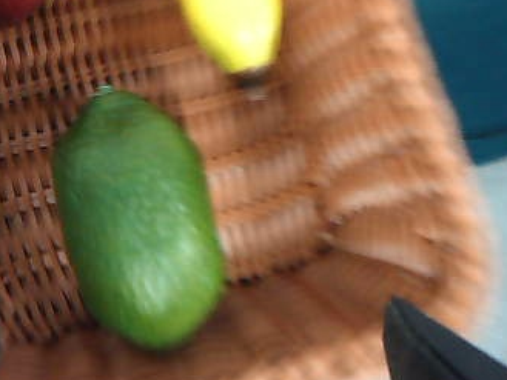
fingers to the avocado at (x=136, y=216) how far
0.091 m
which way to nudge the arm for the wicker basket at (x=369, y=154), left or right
Right
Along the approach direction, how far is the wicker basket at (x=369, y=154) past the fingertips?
0.126 m
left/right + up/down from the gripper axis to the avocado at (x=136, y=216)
Left: 0.018 m / down: 0.021 m
